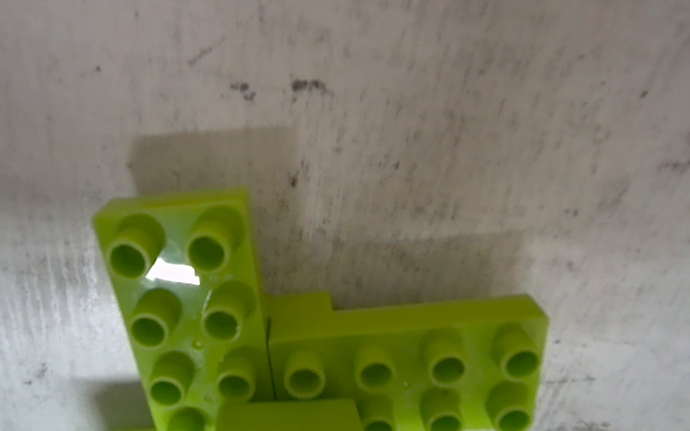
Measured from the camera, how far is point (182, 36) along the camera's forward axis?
9.3 cm

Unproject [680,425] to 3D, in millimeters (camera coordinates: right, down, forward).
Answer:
(108, 65, 151)

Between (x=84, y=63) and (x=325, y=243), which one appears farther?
(x=325, y=243)

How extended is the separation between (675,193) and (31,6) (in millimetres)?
158

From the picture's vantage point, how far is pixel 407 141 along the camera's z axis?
10.7cm

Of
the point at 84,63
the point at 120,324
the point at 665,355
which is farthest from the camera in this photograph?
the point at 665,355

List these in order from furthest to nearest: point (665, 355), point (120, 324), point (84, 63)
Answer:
1. point (665, 355)
2. point (120, 324)
3. point (84, 63)

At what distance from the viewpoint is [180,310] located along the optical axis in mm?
89

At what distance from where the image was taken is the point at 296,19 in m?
0.095

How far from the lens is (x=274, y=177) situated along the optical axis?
105 mm

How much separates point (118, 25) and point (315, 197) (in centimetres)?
5.7

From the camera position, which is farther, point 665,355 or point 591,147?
point 665,355

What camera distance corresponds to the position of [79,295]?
10.7 cm

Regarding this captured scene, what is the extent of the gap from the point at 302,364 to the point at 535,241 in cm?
6.9

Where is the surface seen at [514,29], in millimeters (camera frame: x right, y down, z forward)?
(36, -37, 103)

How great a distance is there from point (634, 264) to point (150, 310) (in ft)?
0.413

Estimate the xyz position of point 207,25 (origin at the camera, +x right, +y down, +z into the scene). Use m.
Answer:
(-0.030, -0.038, 0.093)

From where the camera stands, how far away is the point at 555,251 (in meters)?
0.123

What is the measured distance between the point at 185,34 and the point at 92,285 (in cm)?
6.5

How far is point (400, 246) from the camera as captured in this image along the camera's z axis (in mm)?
116

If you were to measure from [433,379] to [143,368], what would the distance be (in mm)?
67

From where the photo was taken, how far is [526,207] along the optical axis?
117 mm
